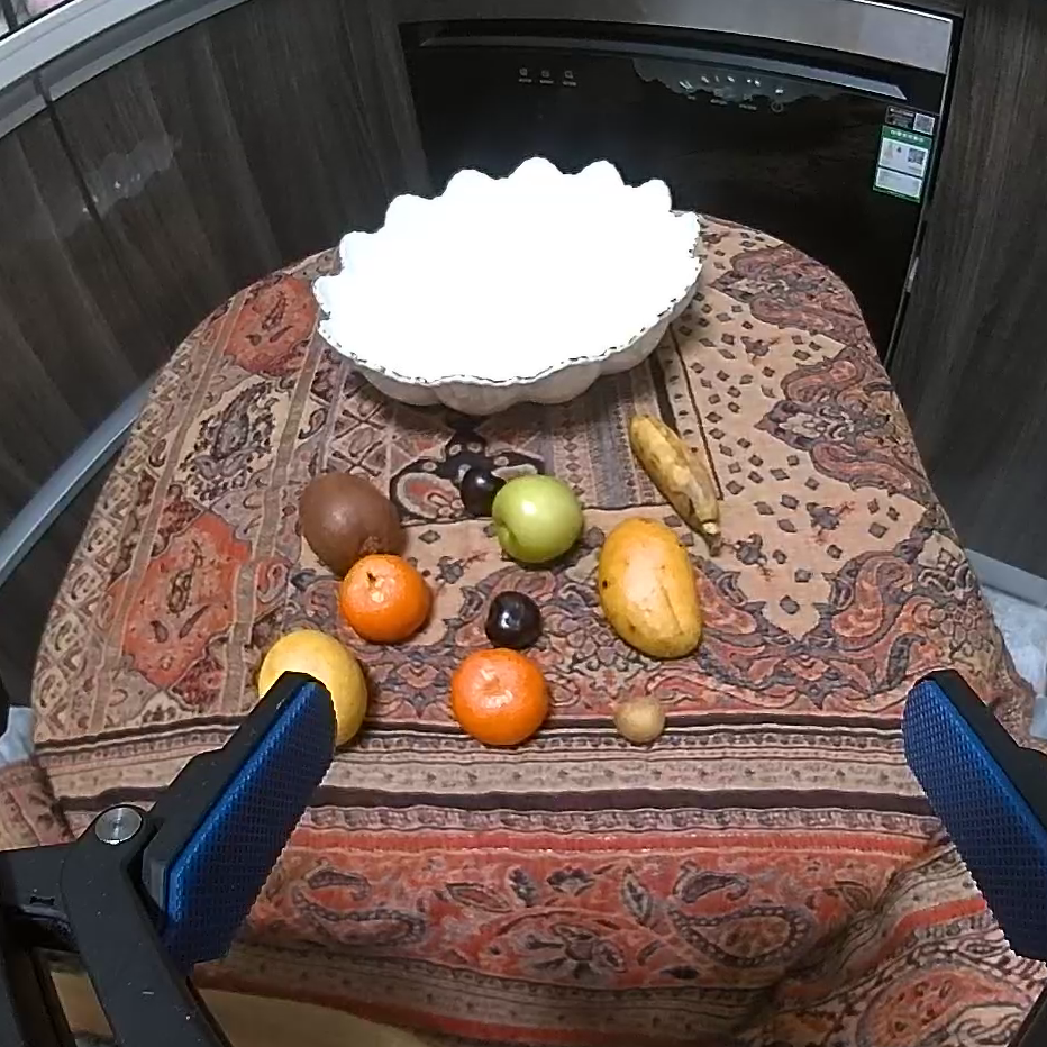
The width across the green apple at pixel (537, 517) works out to 5.0 centimetres.
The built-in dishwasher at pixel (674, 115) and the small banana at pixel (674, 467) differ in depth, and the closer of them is the small banana.
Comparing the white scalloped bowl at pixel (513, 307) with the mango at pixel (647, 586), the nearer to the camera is the mango.
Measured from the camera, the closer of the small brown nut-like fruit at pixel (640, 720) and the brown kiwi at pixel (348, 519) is the small brown nut-like fruit.
